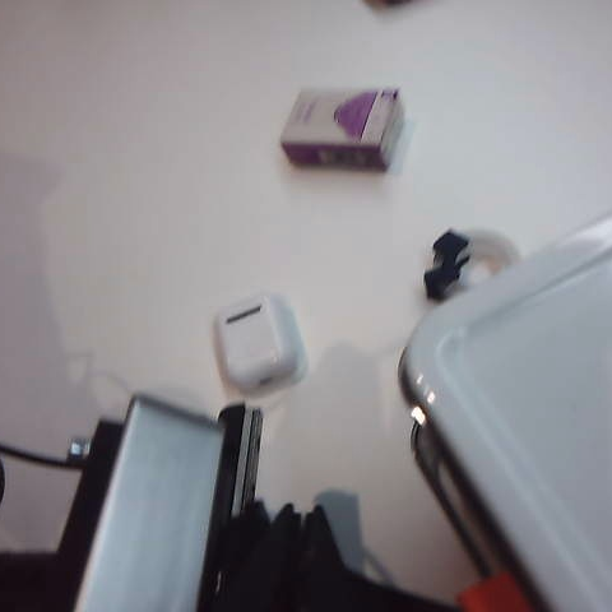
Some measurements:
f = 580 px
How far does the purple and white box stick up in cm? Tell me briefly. Its top is 2.9 centimeters up.
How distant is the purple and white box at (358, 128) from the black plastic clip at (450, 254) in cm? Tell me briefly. 11.8 centimeters
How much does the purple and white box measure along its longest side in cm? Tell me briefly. About 8.0 centimeters.
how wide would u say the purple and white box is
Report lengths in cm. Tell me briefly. About 5.3 centimeters across.
